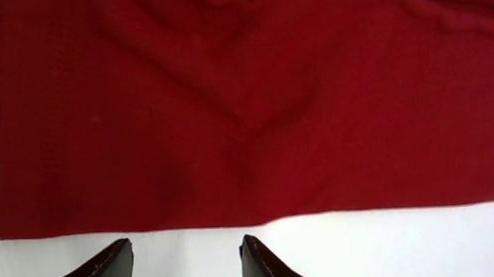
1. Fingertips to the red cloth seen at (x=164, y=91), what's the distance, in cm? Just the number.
7.0
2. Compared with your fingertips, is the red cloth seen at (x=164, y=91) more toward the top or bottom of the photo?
top
